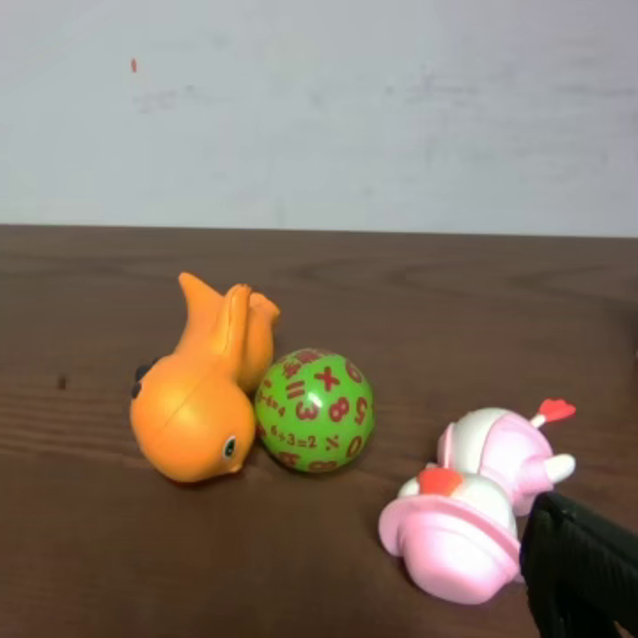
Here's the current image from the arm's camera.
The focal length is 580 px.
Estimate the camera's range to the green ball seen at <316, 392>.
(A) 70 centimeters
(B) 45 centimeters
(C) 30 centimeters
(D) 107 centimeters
C
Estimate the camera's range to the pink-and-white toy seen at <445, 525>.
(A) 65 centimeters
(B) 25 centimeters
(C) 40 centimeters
B
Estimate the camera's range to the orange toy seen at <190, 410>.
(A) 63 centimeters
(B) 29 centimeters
B
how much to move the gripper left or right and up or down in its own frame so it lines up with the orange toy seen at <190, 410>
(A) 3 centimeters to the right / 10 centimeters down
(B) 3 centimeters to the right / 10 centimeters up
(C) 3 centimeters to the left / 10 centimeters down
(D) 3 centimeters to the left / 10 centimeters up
C
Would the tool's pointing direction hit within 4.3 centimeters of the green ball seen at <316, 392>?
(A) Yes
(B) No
B
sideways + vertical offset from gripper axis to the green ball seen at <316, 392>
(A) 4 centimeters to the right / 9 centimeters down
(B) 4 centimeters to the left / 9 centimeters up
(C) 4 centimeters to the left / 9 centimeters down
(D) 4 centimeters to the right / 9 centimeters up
A
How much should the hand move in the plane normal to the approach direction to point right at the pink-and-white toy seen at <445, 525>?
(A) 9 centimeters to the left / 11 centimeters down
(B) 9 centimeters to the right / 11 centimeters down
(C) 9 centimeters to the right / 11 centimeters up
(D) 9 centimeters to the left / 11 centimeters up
B
